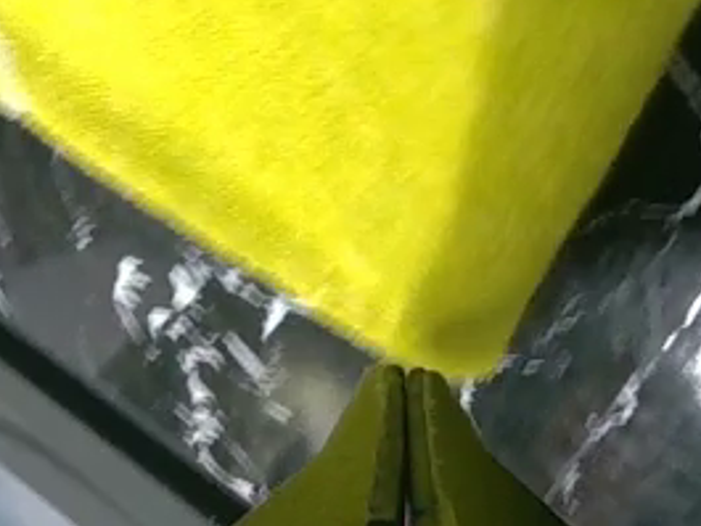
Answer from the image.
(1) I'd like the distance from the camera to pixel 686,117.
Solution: 10.8 cm
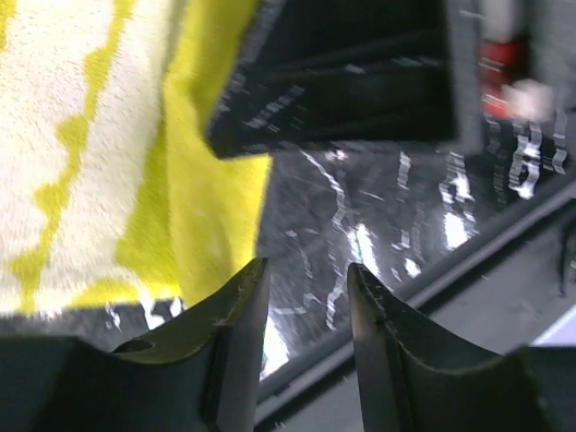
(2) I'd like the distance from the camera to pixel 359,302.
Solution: 12.5 cm
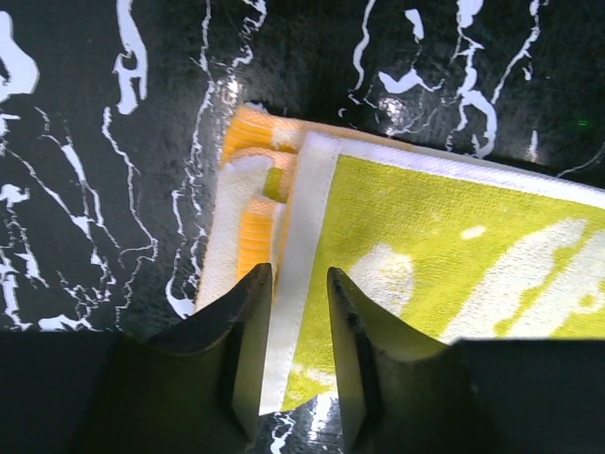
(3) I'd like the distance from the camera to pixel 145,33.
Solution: 14.2 cm
